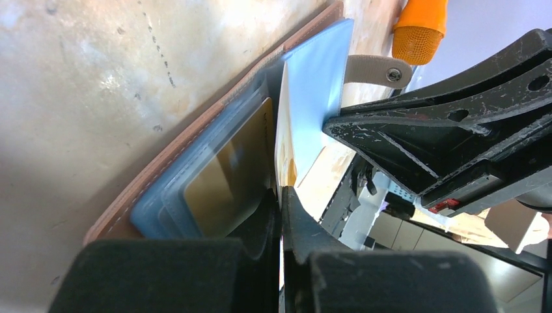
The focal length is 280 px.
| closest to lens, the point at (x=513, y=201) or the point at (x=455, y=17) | point at (x=455, y=17) |
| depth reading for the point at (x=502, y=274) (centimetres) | 337.8 |
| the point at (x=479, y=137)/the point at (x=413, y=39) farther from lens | point at (x=413, y=39) |
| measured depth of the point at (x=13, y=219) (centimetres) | 6.1 |
